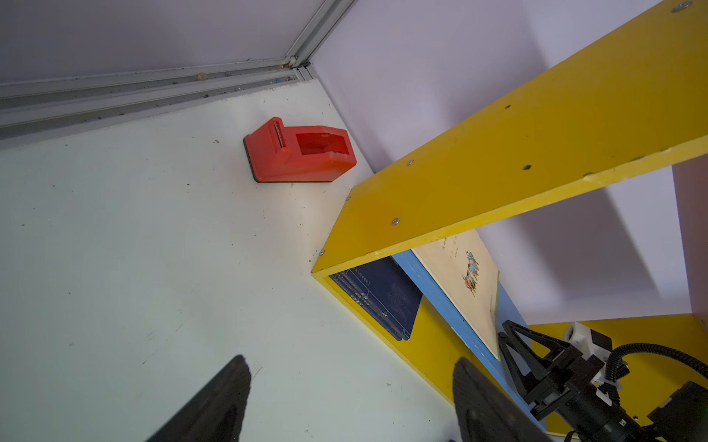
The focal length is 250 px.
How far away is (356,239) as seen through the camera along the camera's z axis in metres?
0.33

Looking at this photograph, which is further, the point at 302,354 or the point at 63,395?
the point at 302,354

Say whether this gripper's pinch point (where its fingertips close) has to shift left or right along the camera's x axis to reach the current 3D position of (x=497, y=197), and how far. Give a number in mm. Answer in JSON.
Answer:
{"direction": "right", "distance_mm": 123}

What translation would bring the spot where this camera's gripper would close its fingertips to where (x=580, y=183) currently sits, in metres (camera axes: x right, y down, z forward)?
(0.157, -0.077, 0.073)

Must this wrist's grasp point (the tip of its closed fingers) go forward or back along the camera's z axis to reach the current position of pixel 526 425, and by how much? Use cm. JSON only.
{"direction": "back", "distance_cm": 3.3}

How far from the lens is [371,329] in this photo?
0.41 m

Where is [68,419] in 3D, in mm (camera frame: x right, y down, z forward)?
(-197, 127, 172)

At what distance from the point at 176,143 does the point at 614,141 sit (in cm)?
39.7

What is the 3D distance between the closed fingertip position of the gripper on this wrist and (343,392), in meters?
0.30

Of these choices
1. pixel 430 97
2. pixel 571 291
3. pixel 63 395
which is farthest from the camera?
pixel 571 291

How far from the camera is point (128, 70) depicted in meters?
0.29

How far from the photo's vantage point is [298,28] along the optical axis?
1.557ft

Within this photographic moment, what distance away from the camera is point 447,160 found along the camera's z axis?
0.989 ft

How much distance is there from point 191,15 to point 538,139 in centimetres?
39.8

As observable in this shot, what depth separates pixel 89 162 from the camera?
223 millimetres

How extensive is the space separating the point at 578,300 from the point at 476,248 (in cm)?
36.2

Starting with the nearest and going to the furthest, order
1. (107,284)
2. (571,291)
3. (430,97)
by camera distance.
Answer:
(107,284)
(430,97)
(571,291)

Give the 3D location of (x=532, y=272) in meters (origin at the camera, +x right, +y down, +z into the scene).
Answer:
(0.433, 0.104, 0.587)

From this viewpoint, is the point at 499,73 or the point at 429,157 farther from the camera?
the point at 499,73

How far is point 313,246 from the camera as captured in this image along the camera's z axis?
38.1 cm

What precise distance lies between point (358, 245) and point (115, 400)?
253 millimetres

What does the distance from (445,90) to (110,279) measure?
544 millimetres

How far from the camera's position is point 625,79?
19.7 centimetres

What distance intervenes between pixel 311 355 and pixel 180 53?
0.41 m

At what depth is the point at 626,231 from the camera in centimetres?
47.0

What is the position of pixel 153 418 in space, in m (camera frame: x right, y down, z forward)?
(-0.162, 0.148, 0.202)

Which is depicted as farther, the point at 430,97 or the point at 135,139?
the point at 430,97
